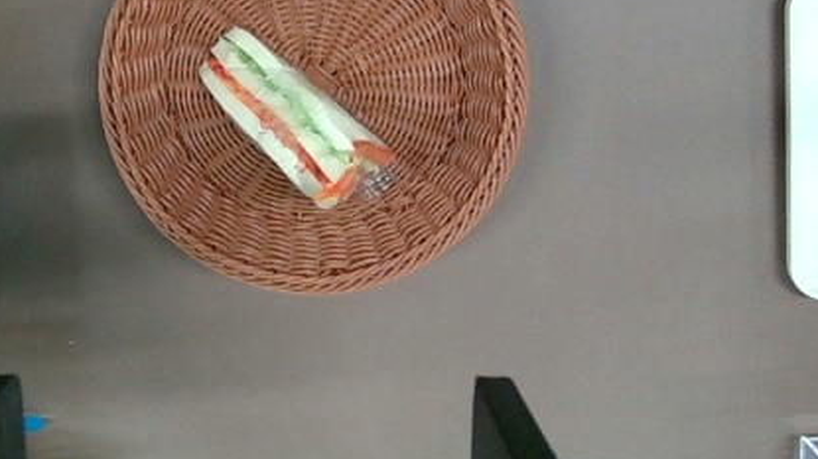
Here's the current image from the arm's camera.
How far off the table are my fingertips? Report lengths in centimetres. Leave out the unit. 42.3
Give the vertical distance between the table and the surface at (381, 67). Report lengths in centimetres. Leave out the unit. 1.9
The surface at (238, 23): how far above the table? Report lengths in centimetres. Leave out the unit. 1.7
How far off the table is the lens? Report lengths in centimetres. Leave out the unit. 56.6
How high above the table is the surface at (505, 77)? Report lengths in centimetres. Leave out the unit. 5.9
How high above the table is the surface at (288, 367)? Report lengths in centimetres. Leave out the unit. 0.0
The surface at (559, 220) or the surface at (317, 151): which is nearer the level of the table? surface at (559, 220)
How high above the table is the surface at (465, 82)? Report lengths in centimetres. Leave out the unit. 1.8
